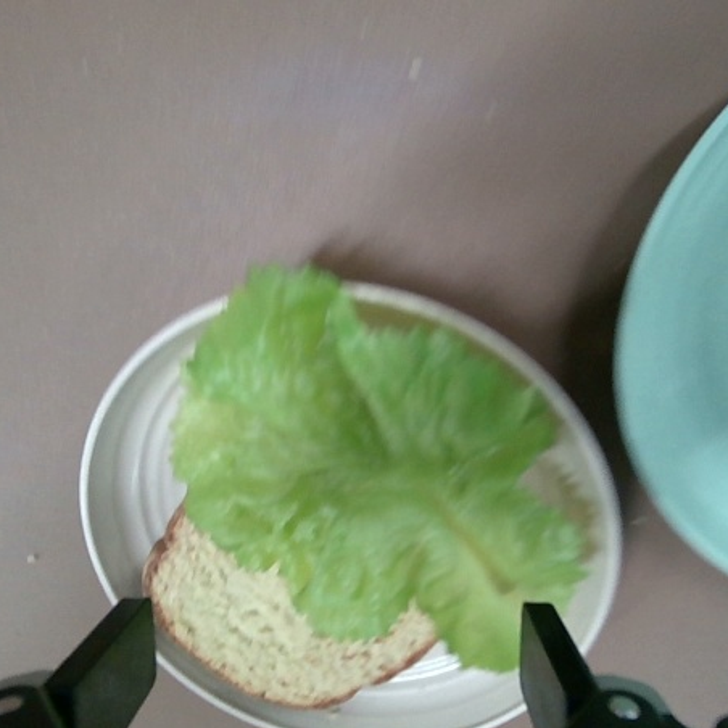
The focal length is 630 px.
side-to-side offset of the lettuce leaf seen at (368, 467) from fingertips
A rough figure will do.
6 millimeters right
Find the left/right offset of the bread slice seen at (253, 622) relative to the tips of the gripper.
A: 40 millimeters right
B: 40 millimeters left
B
